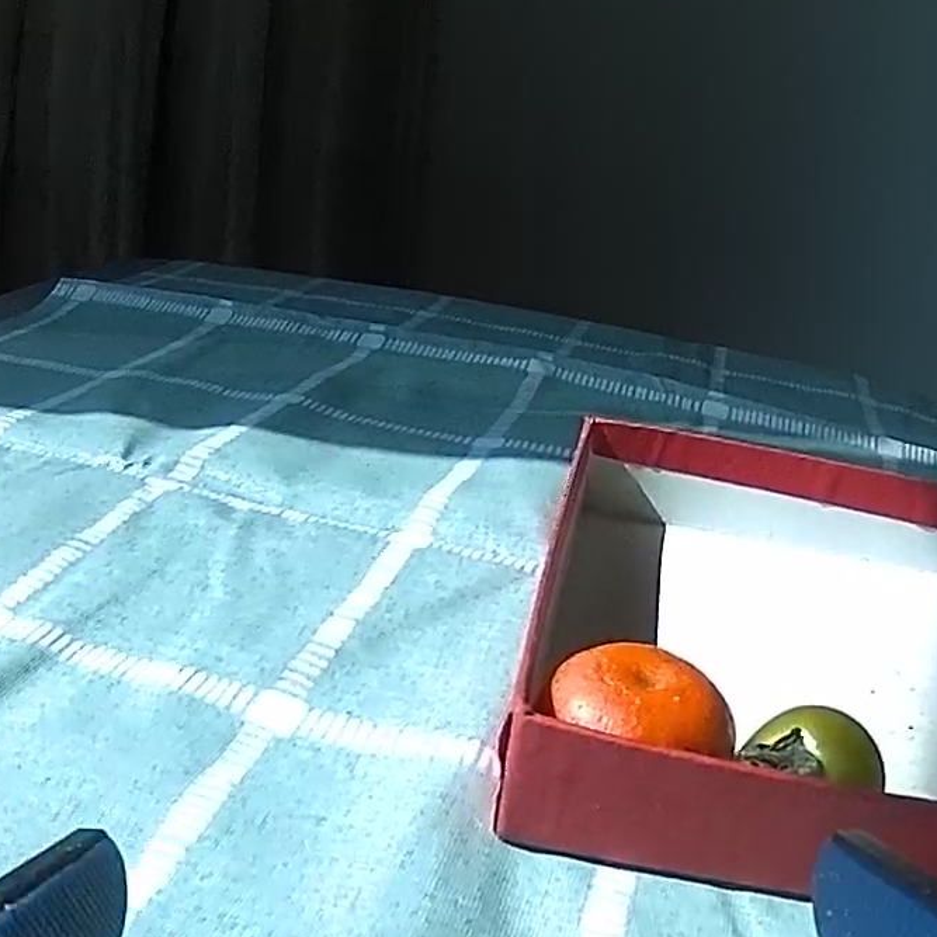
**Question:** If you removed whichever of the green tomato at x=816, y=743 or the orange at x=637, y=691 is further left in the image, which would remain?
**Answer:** The green tomato.

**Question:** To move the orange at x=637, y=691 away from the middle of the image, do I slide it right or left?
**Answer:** Right.

